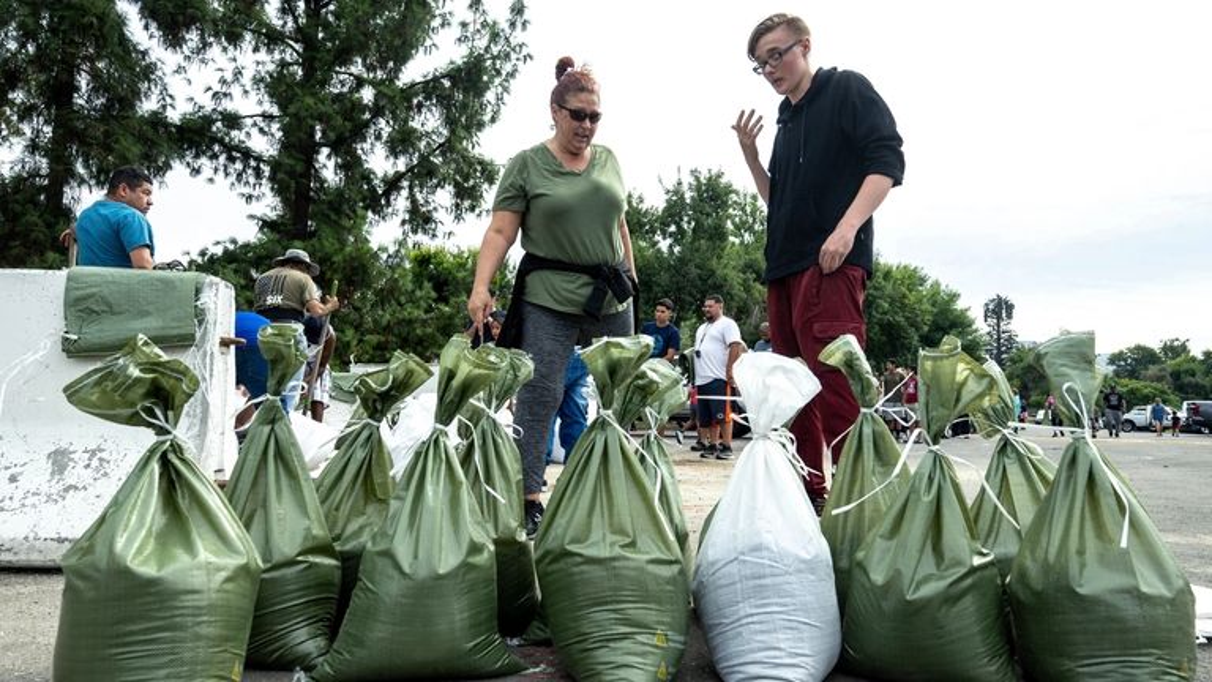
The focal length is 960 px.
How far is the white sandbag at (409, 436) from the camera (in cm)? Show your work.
Opposite edges: (432, 392), (390, 476)
Physical size ≈ 34.2 cm
Size in the image = √((432 - 390)² + (476 - 392)²) = 94 px
Depth = focal length × physical size / size in the image = 960 × 34.2 / 94 = 349.3 cm
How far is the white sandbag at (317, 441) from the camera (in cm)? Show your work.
Opposite edges: (292, 413), (316, 476)
Physical size ≈ 27.4 cm
Size in the image = √((316 - 292)² + (476 - 413)²) = 67 px
Depth = focal length × physical size / size in the image = 960 × 27.4 / 67 = 392.6 cm
